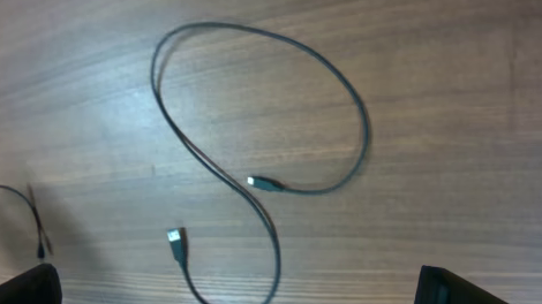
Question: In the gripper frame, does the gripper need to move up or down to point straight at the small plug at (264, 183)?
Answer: Down

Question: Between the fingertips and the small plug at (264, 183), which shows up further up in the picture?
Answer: The small plug at (264, 183)

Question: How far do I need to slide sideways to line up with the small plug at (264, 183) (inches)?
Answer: Right by 0.8 in

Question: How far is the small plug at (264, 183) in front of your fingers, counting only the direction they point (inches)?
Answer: 11.1 in

